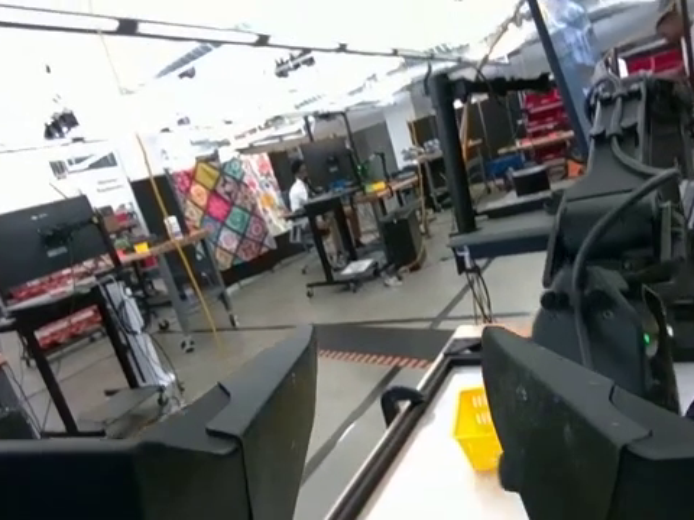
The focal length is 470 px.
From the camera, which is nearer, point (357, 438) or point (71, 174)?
point (357, 438)

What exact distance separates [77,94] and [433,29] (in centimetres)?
369.5

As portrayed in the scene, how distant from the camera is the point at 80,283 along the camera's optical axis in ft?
9.530

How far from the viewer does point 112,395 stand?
332.4cm

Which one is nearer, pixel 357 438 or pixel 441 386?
pixel 441 386

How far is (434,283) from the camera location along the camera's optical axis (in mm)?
4005

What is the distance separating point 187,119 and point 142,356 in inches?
119.95

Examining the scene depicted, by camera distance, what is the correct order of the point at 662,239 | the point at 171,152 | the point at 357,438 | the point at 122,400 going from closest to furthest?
the point at 662,239, the point at 357,438, the point at 122,400, the point at 171,152

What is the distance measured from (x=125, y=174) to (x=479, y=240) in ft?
15.210

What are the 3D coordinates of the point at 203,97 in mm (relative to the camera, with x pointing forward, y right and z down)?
(5268, -1605, -1816)

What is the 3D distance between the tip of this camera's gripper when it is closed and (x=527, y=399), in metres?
0.033

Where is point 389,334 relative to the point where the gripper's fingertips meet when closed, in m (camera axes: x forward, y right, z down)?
(3.154, 0.286, 0.500)

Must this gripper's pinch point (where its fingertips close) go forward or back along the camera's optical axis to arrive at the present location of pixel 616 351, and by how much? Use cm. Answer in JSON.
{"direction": "forward", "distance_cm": 13.7}

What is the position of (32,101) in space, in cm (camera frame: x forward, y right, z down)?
(439.9, -292.5, -147.3)

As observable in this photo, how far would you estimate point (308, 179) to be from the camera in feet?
14.476

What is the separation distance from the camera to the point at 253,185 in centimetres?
574.4

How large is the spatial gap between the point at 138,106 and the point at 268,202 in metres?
1.754

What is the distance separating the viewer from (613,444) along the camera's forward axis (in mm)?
59

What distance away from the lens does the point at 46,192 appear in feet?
14.973

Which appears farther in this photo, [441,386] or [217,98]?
[217,98]

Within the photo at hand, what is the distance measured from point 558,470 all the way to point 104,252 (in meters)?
3.284

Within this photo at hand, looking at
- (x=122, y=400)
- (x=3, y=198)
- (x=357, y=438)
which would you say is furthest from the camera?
(x=3, y=198)

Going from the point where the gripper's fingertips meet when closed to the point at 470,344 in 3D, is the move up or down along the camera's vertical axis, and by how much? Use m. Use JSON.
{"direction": "down", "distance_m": 0.137}

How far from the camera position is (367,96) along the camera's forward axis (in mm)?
5562

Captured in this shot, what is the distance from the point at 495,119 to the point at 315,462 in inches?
172.56

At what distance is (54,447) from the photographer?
0.035 meters

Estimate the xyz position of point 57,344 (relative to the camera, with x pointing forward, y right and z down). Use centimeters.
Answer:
(495.3, -304.8, 89.0)
